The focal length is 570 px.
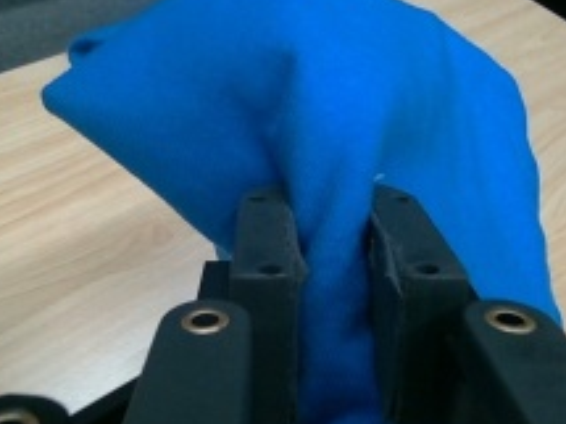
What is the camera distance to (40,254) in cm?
30.4

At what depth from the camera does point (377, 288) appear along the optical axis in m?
0.089

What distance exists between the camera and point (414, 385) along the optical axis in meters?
0.080

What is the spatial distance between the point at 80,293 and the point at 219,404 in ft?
0.842

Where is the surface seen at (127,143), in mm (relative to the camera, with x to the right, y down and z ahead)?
(-33, -15, 120)

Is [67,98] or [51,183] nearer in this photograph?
[67,98]

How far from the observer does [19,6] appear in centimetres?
144.6

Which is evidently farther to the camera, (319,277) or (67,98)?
(67,98)

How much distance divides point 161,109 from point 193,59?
0.040ft

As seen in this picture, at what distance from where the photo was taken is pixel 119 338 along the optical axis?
28.1cm

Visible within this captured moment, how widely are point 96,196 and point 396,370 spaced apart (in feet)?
0.932

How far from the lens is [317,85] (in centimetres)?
10.5

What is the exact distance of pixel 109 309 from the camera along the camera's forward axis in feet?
0.950

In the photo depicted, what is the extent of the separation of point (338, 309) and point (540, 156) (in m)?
0.354

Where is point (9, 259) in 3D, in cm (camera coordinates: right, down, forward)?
(-14.6, 2.5, 30.0)

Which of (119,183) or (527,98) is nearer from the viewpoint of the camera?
(119,183)

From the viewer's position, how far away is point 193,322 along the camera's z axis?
7.1 centimetres

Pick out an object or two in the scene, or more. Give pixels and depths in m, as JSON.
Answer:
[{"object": "blue cloth", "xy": [327, 132], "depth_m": 0.101}]
